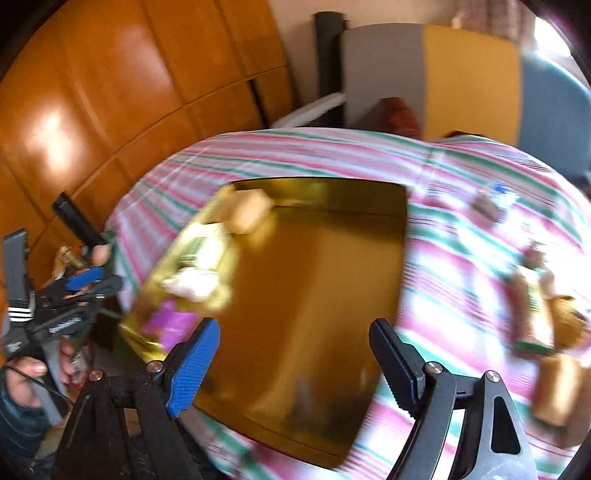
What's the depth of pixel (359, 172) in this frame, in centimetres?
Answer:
Around 35.2 centimetres.
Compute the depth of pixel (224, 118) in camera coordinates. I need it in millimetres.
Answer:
Around 946 millimetres.
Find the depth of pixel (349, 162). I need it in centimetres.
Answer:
Around 37.7 centimetres.
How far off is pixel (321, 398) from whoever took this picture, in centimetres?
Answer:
Around 16.8 centimetres.
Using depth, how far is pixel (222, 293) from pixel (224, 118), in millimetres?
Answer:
Around 1044 millimetres.
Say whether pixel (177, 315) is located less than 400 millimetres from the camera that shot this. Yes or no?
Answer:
Yes.
